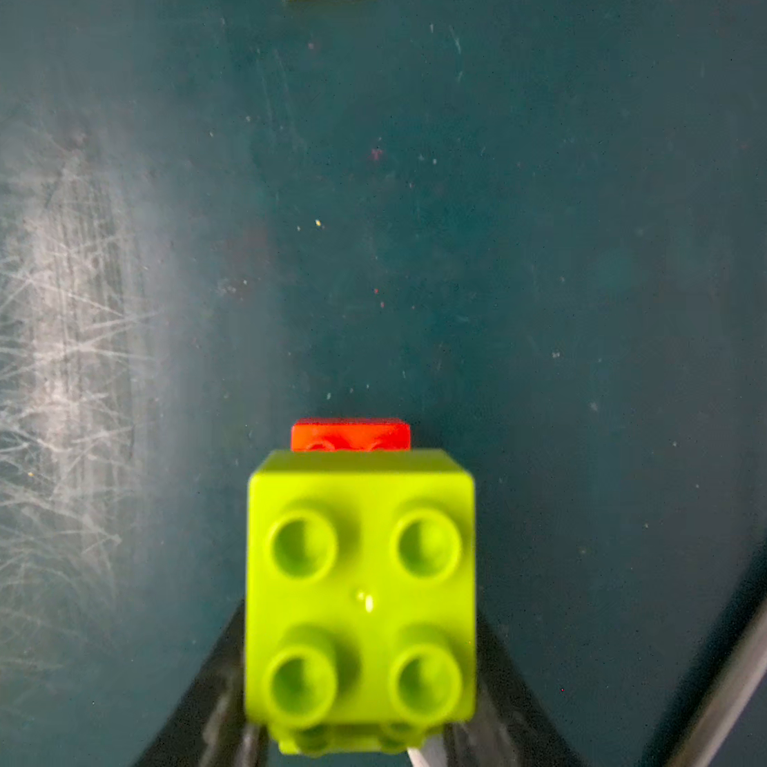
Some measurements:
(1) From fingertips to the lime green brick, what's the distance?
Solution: Looks like 37 mm.
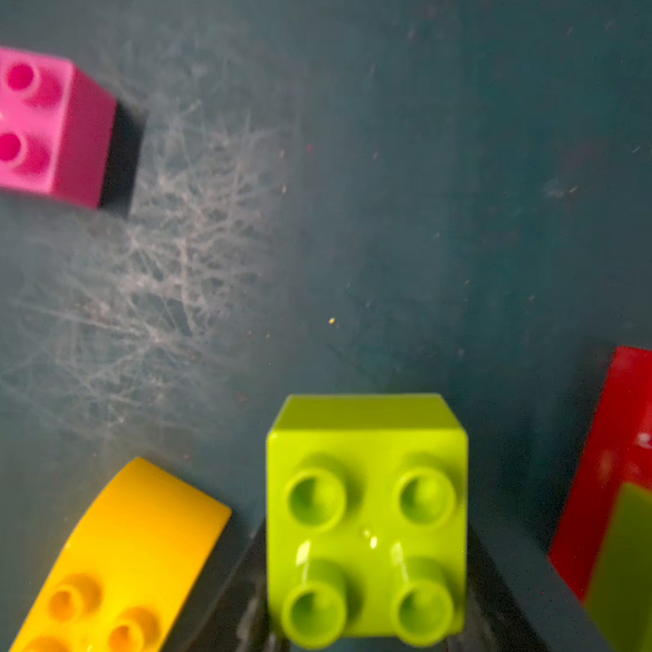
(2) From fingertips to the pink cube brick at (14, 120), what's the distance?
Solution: Looks like 126 mm.
